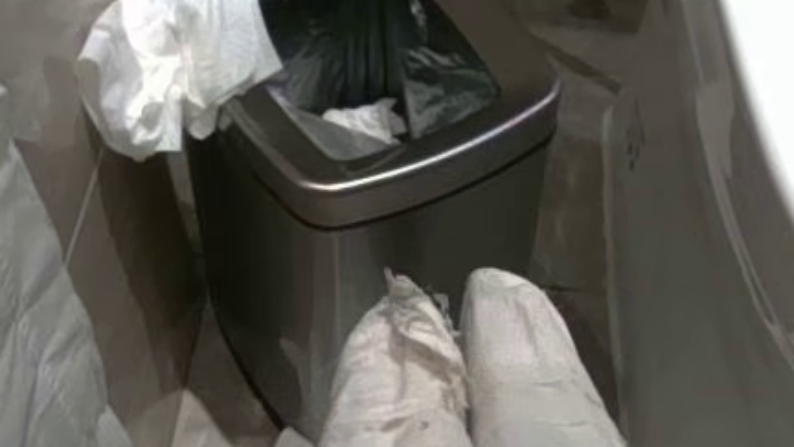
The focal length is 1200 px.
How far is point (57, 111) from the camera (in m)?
0.612
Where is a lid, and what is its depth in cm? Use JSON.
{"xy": [399, 35], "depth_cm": 79.2}
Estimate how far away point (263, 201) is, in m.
0.696
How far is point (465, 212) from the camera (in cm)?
69.0
